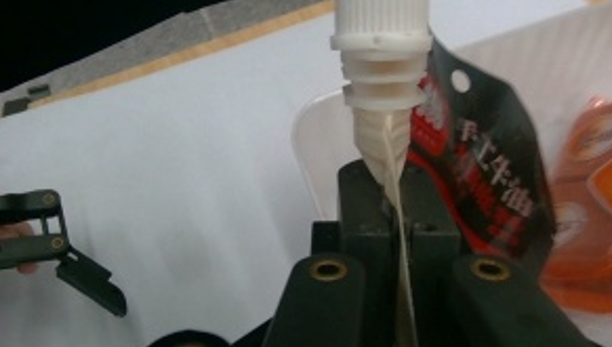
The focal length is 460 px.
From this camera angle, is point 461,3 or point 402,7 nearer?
point 402,7

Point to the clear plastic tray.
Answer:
(568, 45)

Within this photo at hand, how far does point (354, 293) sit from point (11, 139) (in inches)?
15.64

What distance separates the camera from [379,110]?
0.305 ft

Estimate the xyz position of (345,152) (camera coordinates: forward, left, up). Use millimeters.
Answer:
(267, -24, 12)

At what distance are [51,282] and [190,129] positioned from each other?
138 millimetres

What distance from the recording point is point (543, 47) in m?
0.255

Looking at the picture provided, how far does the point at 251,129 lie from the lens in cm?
34.9

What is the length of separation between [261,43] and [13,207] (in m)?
0.237

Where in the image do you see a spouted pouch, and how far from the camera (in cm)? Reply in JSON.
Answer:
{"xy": [467, 171], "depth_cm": 16.7}

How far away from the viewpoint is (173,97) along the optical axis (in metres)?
0.378

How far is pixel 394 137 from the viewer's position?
3.71 inches

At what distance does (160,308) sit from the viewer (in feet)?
0.937

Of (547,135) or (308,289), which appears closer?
(308,289)

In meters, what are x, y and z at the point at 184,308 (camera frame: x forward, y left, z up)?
(0.283, 0.073, -0.082)

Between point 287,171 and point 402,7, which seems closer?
point 402,7

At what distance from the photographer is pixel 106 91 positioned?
39.4 centimetres

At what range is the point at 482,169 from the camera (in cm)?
15.7

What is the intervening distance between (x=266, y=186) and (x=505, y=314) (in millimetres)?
266
